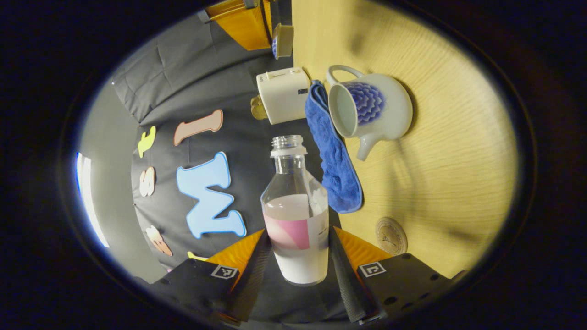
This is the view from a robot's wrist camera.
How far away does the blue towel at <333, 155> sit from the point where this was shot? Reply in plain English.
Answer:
The range from the camera to the blue towel at <333, 155> is 36 cm.
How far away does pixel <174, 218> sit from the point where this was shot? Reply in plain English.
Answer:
The range from the camera to pixel <174, 218> is 51 cm.
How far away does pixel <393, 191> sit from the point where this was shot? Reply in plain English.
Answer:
The range from the camera to pixel <393, 191> is 19 cm.
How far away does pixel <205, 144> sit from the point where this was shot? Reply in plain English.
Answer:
The range from the camera to pixel <205, 144> is 58 cm.
